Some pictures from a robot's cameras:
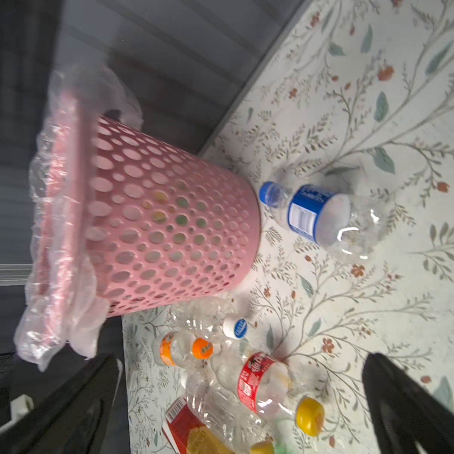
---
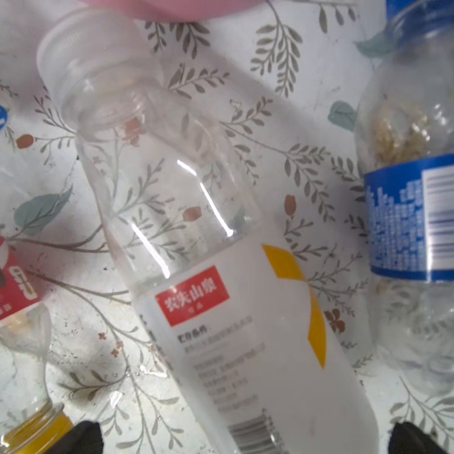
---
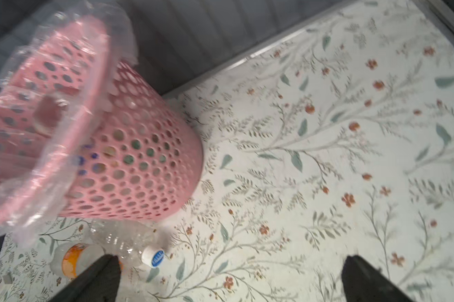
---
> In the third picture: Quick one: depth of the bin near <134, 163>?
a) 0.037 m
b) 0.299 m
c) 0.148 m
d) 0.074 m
b) 0.299 m
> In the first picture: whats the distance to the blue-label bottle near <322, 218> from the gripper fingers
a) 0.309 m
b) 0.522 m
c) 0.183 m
c) 0.183 m
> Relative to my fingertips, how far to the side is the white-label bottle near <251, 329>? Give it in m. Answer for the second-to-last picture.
0.003 m to the right.
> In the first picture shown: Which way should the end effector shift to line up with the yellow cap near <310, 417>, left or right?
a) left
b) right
b) right
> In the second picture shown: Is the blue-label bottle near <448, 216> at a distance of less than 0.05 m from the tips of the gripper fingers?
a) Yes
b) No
b) No
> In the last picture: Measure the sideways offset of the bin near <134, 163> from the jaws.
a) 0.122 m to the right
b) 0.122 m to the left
b) 0.122 m to the left
